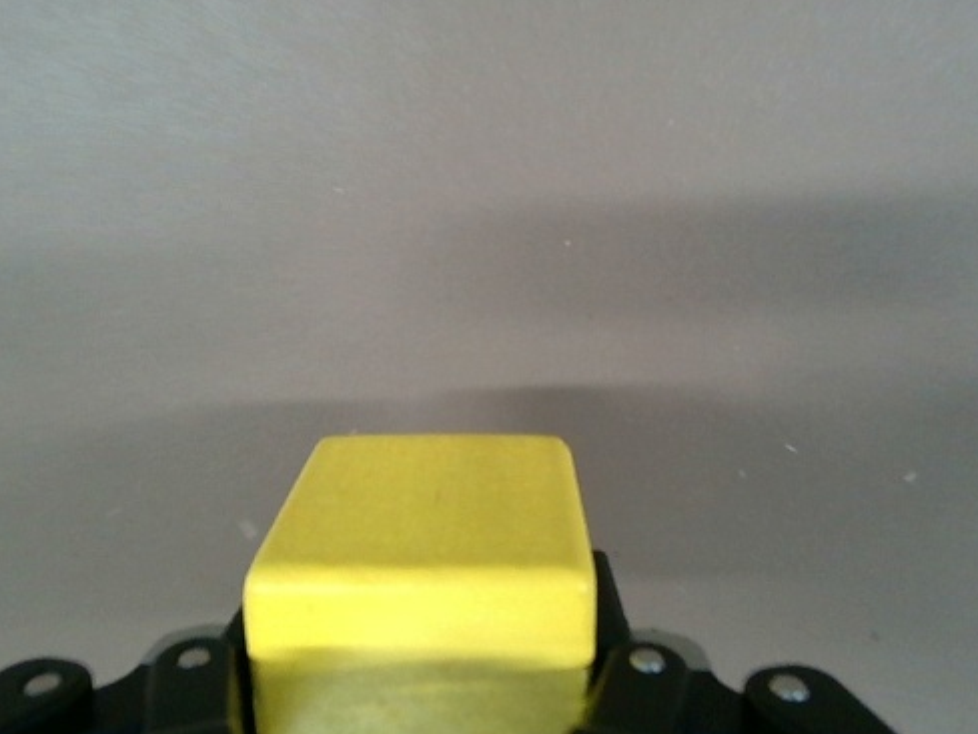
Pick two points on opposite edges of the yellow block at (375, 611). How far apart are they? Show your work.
Actual span ≈ 5.1 cm
Opposite edges: (245, 611), (594, 611)
Apparent span = 594 - 245 = 349 px
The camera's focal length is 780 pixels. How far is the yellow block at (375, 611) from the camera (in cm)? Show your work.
Depth = focal length × actual span / apparent span = 780 × 5.1 / 349 = 11.4 cm
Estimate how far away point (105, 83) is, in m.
0.199
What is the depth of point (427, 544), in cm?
11.9
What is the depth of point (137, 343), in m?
0.215
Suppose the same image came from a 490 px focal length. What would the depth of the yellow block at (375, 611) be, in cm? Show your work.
Depth = focal length × actual span / apparent span = 490 × 5.1 / 349 = 7.2 cm
